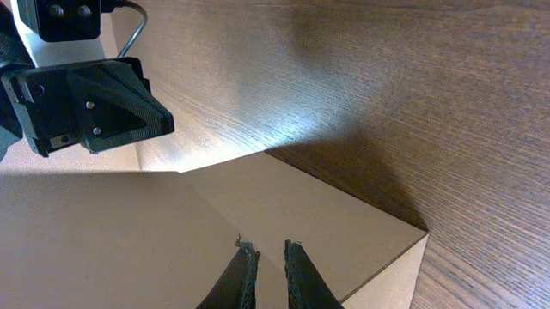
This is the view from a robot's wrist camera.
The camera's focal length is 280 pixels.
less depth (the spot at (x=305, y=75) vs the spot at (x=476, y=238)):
spot at (x=476, y=238)
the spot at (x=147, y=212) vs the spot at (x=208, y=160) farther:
spot at (x=208, y=160)
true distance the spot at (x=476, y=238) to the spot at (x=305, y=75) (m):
0.169
